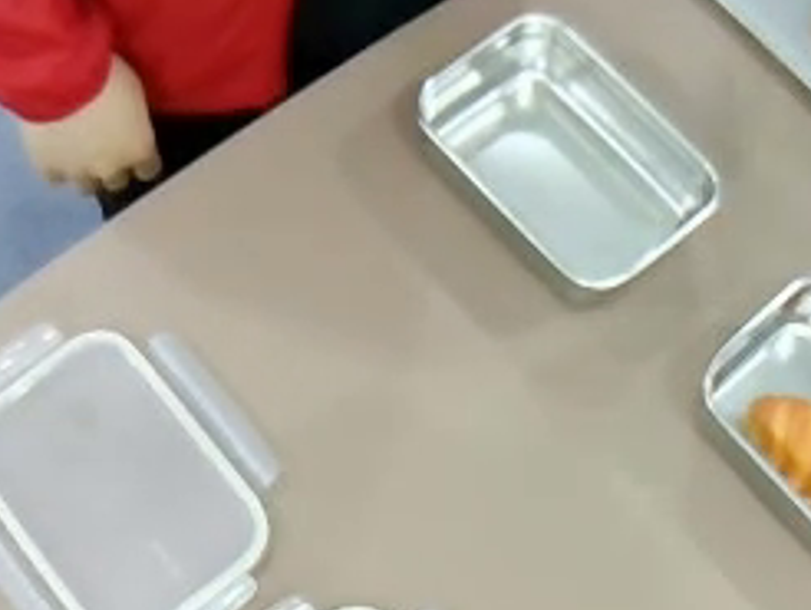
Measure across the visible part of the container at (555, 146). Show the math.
Actual size ≈ 18.6 cm
Edge pixels: (466, 58), (665, 256)
Apparent size = √((665 − 466)² + (256 − 58)²) = 281 px
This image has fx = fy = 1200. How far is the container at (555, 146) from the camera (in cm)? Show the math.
Distance = focal length × actual size / apparent size = 1200 × 18.6 / 281 = 79.4 cm
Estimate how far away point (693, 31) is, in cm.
84.3
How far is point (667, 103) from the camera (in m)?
0.822
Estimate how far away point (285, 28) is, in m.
0.770
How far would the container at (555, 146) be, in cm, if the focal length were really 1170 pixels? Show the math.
Distance = focal length × actual size / apparent size = 1170 × 18.6 / 281 = 77.4 cm
